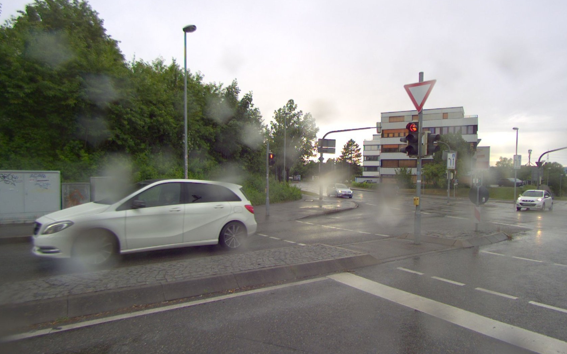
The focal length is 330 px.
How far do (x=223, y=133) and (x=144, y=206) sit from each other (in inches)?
648

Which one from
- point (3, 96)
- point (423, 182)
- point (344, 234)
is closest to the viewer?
point (344, 234)

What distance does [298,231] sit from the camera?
10133mm

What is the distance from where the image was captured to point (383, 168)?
72.6 meters

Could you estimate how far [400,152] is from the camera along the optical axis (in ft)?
28.5

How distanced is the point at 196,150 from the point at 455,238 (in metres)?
16.2

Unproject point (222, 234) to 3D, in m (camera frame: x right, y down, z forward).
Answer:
(-1.35, 1.24, 7.37)

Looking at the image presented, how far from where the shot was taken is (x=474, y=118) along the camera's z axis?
63.4 meters

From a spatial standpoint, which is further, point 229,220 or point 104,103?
point 104,103

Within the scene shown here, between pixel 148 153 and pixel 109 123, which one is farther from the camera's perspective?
pixel 148 153

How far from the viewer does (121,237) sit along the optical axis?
6.13m

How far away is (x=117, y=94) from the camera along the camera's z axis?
14856 mm

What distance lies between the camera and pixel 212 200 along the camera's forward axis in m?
7.26

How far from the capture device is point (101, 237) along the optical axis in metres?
6.05

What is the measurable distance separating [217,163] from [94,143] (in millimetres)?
8615

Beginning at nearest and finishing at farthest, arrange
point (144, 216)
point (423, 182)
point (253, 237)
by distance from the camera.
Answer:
point (144, 216) < point (253, 237) < point (423, 182)

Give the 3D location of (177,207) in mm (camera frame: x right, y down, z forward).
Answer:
(-2143, 607, 6765)

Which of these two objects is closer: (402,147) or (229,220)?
(229,220)

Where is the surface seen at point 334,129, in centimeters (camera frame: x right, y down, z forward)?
(460, -408, 2946)

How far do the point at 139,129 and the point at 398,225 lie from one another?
43.0 feet

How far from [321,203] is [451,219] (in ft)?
24.2

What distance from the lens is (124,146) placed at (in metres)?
15.4

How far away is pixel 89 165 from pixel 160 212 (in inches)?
346
